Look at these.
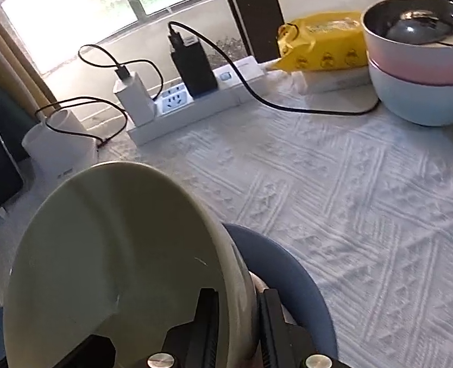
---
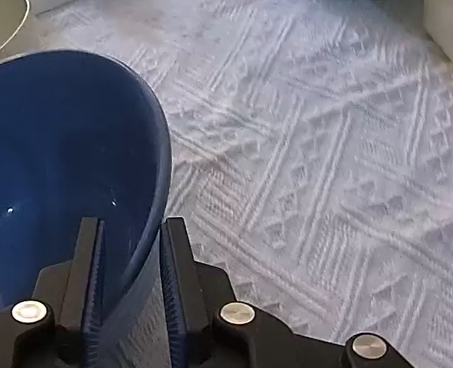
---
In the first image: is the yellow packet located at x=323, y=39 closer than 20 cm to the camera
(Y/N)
N

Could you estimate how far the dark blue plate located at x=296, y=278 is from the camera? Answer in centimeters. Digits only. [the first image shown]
15.1

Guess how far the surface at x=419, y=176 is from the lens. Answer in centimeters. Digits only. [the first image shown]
25.0

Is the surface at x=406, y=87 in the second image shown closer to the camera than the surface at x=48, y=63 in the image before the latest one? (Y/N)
Y

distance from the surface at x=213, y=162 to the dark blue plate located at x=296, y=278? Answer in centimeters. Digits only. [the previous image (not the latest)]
21.7

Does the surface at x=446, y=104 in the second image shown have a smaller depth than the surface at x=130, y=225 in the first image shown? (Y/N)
N

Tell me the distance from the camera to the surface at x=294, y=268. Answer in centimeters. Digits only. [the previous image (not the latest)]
15.3

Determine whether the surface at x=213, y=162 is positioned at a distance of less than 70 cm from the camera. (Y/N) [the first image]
Y

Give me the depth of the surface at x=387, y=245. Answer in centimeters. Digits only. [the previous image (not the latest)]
22.3

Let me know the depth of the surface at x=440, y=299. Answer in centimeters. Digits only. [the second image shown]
17.4

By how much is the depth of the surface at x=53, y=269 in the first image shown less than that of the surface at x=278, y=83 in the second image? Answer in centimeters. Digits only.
12.4

